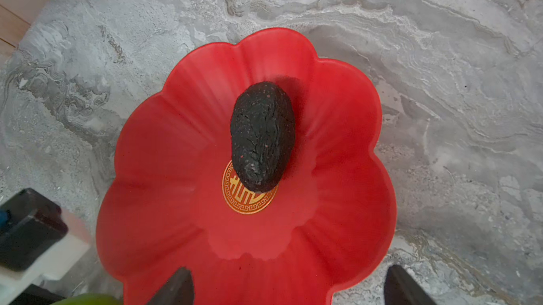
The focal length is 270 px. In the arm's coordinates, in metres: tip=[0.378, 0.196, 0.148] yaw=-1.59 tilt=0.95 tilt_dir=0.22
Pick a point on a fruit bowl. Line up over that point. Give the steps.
Fruit bowl: pixel (356, 225)
Where the gripper would land: (328, 273)
Offset right in the image: about 0.020 m
Offset up in the image: about 0.027 m
Image right, in the arm's axes = (cos(yaw), sin(yaw)) = (cos(-1.59), sin(-1.59)) = (-0.019, -1.000)
Image up, in the arm's axes = (-sin(yaw), cos(yaw)) = (1.000, -0.019)
Move = offset right * image right + offset up * image up = 0.020 * (-0.019, -1.000) + 0.027 * (1.000, -0.019) = (0.027, -0.021) m
Goal = tip + move = (0.378, 0.196) + (0.027, -0.021) = (0.405, 0.175) m
Distance to move = sqrt(0.027^2 + (-0.021)^2) = 0.034 m
Lined up already (within 0.02 m)? 0.034 >= 0.02, so no
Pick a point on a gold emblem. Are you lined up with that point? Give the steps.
Gold emblem: pixel (249, 202)
Where the gripper would land: (328, 273)
Offset right in the image: about -0.076 m
Offset up in the image: about 0.054 m
Image right, in the arm's axes = (cos(yaw), sin(yaw)) = (cos(-1.59), sin(-1.59)) = (-0.019, -1.000)
Image up, in the arm's axes = (-sin(yaw), cos(yaw)) = (1.000, -0.019)
Move = offset right * image right + offset up * image up = -0.076 * (-0.019, -1.000) + 0.054 * (1.000, -0.019) = (0.055, 0.075) m
Goal = tip + move = (0.378, 0.196) + (0.055, 0.075) = (0.433, 0.271) m
Distance to move = sqrt(0.055^2 + 0.075^2) = 0.093 m
Lined up (within 0.02 m)? 0.093 >= 0.02, so no
